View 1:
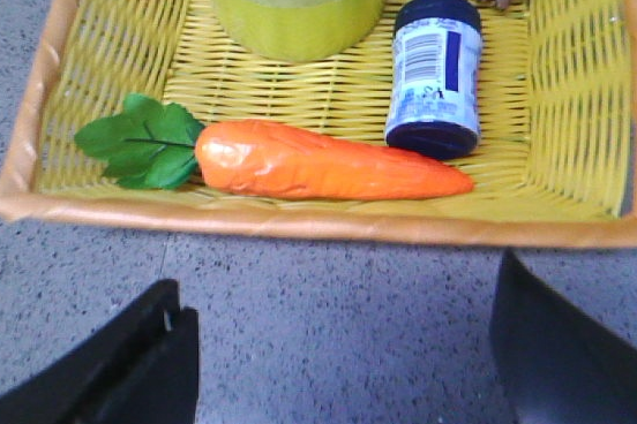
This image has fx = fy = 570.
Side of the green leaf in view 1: left.
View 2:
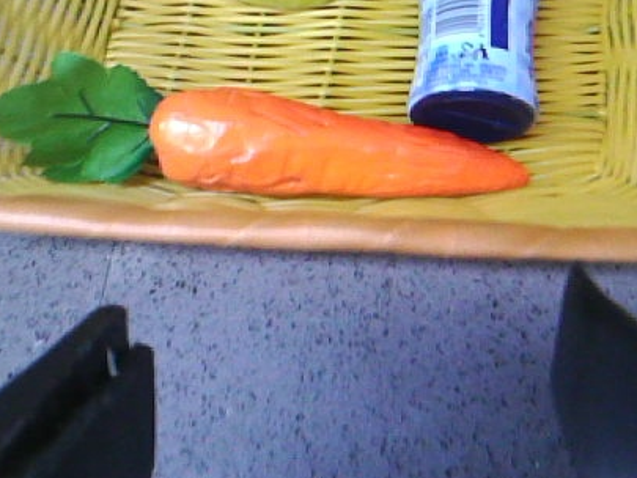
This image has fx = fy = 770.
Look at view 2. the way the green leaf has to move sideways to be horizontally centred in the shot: right.
